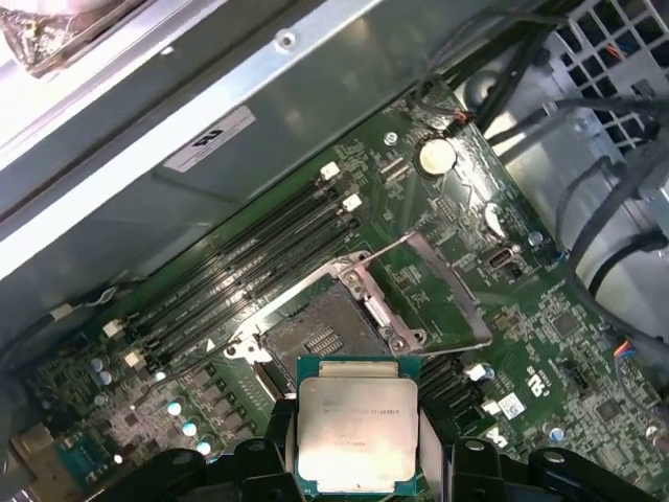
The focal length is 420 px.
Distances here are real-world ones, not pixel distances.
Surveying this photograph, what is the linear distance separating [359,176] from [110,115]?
0.539ft

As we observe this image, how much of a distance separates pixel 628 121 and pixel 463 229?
0.104 m

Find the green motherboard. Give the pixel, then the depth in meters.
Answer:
[545, 345], 0.243 meters

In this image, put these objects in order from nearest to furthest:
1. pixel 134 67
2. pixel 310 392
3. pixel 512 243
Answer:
pixel 134 67 → pixel 310 392 → pixel 512 243

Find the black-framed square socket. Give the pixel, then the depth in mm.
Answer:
[319,333], 240 mm

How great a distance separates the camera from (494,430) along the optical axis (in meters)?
0.245

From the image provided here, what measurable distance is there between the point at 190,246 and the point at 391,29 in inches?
6.41

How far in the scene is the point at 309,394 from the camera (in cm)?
14.9

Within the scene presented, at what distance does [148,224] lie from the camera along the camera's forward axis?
0.164 metres

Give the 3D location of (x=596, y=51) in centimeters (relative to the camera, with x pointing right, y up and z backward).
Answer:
(13.7, 10.7, -21.3)

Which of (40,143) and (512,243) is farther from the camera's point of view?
(512,243)

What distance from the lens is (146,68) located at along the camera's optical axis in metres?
0.087

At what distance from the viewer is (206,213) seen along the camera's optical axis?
8.10 inches

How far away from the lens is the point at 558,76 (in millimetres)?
247

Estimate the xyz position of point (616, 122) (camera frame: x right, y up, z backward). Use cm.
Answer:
(15.9, 7.5, -23.0)

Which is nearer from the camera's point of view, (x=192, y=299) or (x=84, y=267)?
(x=84, y=267)

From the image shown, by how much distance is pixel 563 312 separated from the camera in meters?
0.242

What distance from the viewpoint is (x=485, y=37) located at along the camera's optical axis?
241 mm

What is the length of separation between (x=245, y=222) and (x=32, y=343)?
123 millimetres
